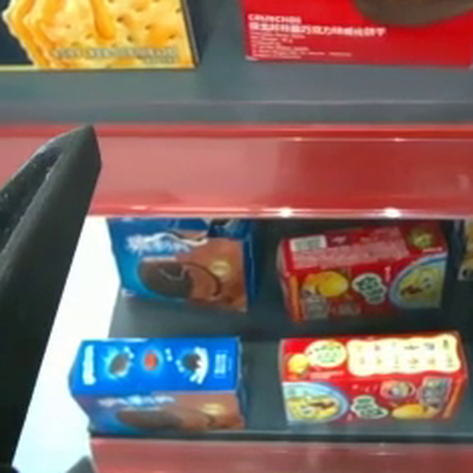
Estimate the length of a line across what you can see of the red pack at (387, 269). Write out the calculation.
Real size ≈ 13.4 cm
Endpoints: (283, 279), (445, 264)
Size in the image = √((445 − 283)² + (279 − 264)²) = 163 px
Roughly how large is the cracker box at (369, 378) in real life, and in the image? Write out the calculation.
Real size ≈ 13.3 cm
Endpoints: (283, 382), (466, 375)
Size in the image = √((466 − 283)² + (382 − 375)²) = 183 px
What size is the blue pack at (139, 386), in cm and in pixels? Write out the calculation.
Real size ≈ 12.6 cm
Endpoints: (71, 386), (240, 386)
Size in the image = 240 − 71 = 169 px
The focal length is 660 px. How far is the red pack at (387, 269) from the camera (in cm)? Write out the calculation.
Depth = focal length × real size / size in the image = 660 × 13.4 / 163 = 54.3 cm
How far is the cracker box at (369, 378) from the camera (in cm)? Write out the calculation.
Depth = focal length × real size / size in the image = 660 × 13.3 / 183 = 48.0 cm
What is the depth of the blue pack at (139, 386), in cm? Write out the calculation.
Depth = focal length × real size / size in the image = 660 × 12.6 / 169 = 49.2 cm
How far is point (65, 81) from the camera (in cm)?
25.2
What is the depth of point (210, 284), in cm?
58.1
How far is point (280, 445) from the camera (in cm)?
51.6
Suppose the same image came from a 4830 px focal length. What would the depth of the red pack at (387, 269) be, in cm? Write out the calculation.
Depth = focal length × real size / size in the image = 4830 × 13.4 / 163 = 397.1 cm
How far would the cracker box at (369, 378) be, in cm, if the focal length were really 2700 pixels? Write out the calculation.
Depth = focal length × real size / size in the image = 2700 × 13.3 / 183 = 196.2 cm
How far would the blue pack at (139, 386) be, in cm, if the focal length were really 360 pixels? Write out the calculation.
Depth = focal length × real size / size in the image = 360 × 12.6 / 169 = 26.8 cm
